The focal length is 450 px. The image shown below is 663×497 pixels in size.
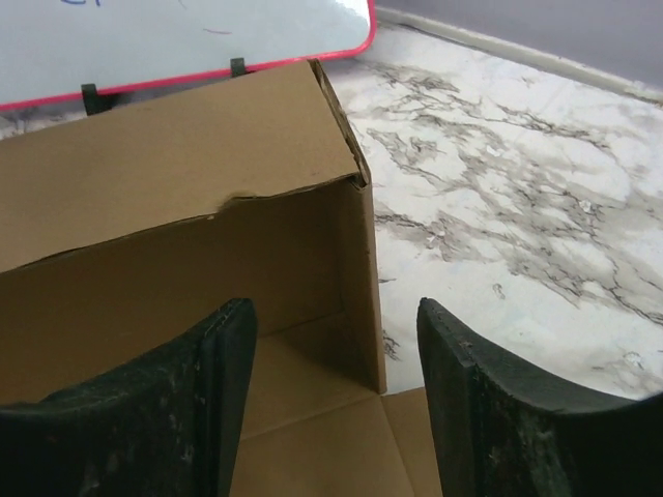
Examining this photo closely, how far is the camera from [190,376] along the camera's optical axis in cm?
9.1

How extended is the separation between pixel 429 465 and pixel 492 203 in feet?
0.639

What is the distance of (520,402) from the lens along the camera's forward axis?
0.063 m

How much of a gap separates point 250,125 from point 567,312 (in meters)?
0.237

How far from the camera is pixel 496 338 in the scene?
0.897ft

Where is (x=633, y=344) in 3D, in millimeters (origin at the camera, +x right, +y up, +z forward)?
(181, -57, 259)

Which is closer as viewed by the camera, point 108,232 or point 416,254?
point 108,232

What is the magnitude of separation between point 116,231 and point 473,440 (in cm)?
9.4

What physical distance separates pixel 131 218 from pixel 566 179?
1.084 ft

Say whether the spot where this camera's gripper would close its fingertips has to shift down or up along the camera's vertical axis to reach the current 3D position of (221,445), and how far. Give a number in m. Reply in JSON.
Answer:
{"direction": "down", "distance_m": 0.028}

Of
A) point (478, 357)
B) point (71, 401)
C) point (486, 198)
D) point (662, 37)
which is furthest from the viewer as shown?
point (662, 37)

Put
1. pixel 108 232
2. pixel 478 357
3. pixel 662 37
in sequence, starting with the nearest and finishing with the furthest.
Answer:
1. pixel 478 357
2. pixel 108 232
3. pixel 662 37

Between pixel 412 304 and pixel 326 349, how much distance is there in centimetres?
6.4

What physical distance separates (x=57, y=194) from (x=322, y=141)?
0.244 feet

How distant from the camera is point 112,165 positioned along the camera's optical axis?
0.131 m

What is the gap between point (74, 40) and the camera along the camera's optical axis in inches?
17.80

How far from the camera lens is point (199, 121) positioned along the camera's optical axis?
5.47 inches

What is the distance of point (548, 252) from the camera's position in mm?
306

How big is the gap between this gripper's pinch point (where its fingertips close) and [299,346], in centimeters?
14.7

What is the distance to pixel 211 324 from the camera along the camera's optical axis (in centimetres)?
11.8

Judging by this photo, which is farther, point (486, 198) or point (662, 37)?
point (662, 37)

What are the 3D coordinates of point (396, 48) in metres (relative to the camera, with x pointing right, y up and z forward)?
(0.071, 0.218, 0.487)

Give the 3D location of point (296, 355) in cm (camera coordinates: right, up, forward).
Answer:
(-2.2, -6.8, 28.5)

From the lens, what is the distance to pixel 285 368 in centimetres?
28.0

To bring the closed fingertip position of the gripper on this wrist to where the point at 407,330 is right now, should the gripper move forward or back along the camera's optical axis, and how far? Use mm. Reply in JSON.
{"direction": "forward", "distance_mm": 136}

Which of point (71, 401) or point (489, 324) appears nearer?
point (71, 401)

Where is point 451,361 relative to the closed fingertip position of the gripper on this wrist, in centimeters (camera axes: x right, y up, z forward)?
(2.5, -0.5, -5.3)
